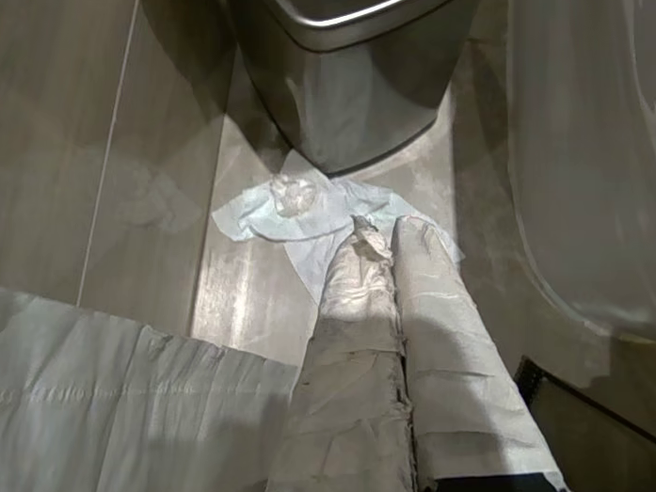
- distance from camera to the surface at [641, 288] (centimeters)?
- 46.9 cm
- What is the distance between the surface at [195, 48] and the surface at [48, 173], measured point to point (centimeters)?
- 27.6 cm
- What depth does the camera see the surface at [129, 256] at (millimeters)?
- 485 mm
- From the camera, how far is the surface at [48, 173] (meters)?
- 0.348 m
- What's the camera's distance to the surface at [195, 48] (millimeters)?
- 582 mm
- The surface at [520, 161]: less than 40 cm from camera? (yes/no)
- no
